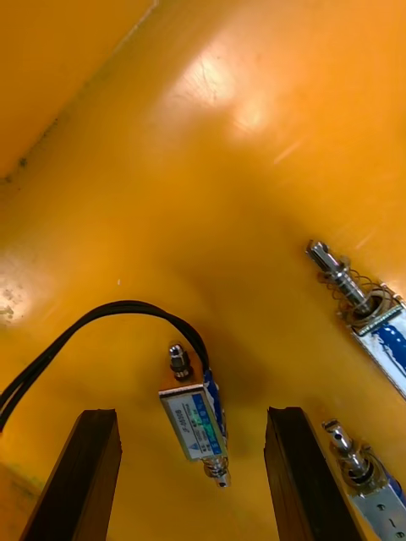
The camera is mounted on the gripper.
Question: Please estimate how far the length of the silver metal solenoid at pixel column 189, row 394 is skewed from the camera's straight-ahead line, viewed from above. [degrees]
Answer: 18°.

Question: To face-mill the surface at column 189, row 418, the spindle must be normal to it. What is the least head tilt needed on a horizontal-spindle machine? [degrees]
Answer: 86°.

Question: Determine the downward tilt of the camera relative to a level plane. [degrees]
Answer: 70°.

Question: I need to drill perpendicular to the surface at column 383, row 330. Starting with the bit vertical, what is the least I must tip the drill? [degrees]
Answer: 5°.

